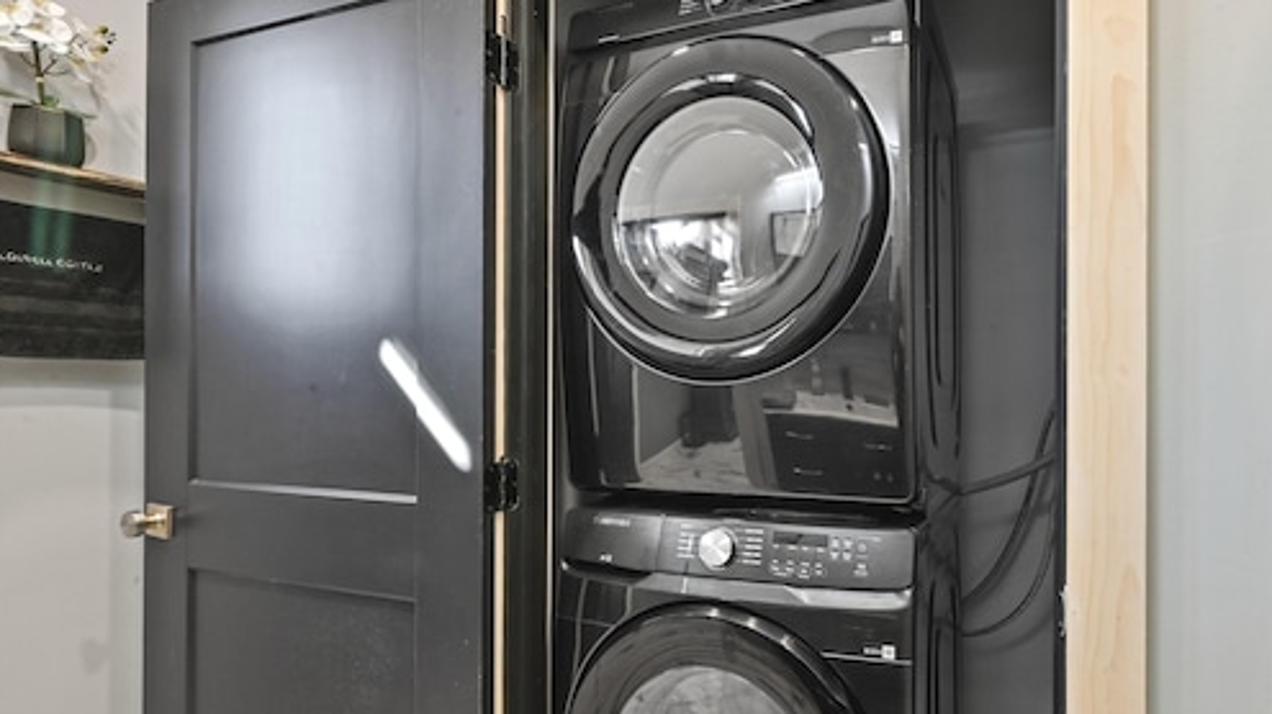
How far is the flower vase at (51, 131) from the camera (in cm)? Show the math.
Edge pixels: (5, 136), (86, 136)
True span ≈ 17.5 cm
Span in the image = 86 − 5 = 81 px
Focal length ≈ 820 px
Distance = focal length × true span ÷ span in the image = 820 × 17.5 ÷ 81 = 177.2 cm
